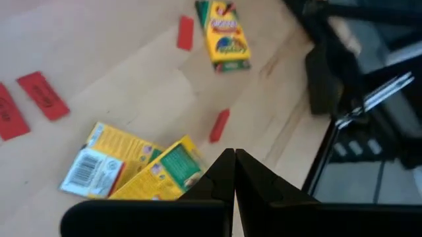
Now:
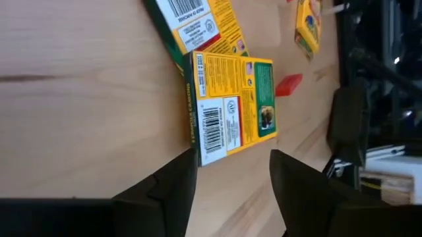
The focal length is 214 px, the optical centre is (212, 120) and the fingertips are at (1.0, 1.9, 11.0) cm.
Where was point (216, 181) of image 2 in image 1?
out of view
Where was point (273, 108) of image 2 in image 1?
[198, 172]
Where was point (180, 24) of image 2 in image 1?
[90, 187]
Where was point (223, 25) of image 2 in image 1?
[124, 152]
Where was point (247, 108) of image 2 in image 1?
[168, 195]
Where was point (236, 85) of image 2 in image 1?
[149, 190]
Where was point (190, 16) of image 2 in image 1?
[94, 175]
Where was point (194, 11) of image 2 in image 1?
[95, 169]
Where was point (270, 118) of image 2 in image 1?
[198, 181]
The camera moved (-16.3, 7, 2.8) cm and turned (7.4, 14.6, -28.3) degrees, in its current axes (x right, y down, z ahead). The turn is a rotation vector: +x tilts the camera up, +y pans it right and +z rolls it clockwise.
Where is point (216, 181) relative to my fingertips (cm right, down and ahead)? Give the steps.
Same point in image 1: out of view, so can't triangulate
Depth by eye ~ 17.4 cm
Right of the camera = (x - centre x) * depth / focal length = (216 - 212) * 17.4 / 214 = 0.3 cm
Down from the camera = (y - centre y) * depth / focal length = (181 - 120) * 17.4 / 214 = 5.0 cm
From the fingertips = (right, down, depth) - fingertips = (0.3, 5.0, 17.4) - (1.0, 1.9, 11.0) = (-0.7, 3.1, 6.4) cm
Would closing now pinch that exact spot? no
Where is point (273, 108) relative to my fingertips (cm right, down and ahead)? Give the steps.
Same point in image 1: (198, 172)
Lens distortion: small
With the camera's turn undone = (198, 172) rotated by (-7.4, -14.6, 28.3) degrees = (108, 177)
Disparity in x = 108 - 273 = -165 px
Pixels from centre = 108 - 212 = -104 px
Depth = (focal length * move right - pixels from centre * move ahead) / disparity = (214 * (-16.3) - (-104) * 2.8) / (-165) = (-3488.2 - (-291.2)) / (-165) = -3197 / (-165) = 19.4 cm
Right of the camera = (x - centre x) * depth / focal length = (273 - 212) * 19.4 / 214 = 5.5 cm
Down from the camera = (y - centre y) * depth / focal length = (108 - 120) * 19.4 / 214 = -1.1 cm
From the fingertips = (right, down, depth) - fingertips = (5.5, -1.1, 19.4) - (1.0, 1.9, 11.0) = (4.5, -3.0, 8.4) cm
Would closing now pinch that exact spot? no
